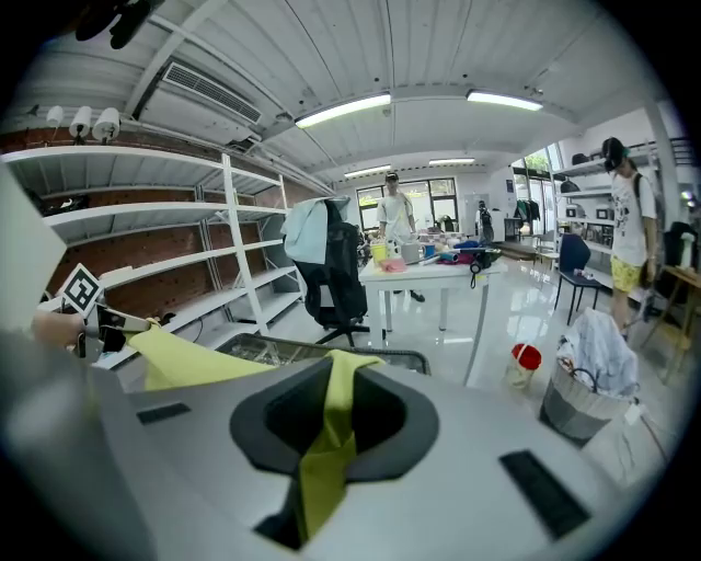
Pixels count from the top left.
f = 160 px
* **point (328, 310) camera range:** 1.1m
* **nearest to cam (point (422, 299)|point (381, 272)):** point (381, 272)
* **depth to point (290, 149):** 2.7m
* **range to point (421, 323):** 1.5m
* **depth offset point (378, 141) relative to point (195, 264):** 1.3m
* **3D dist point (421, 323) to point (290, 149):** 3.7m
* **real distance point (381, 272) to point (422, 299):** 1.6m
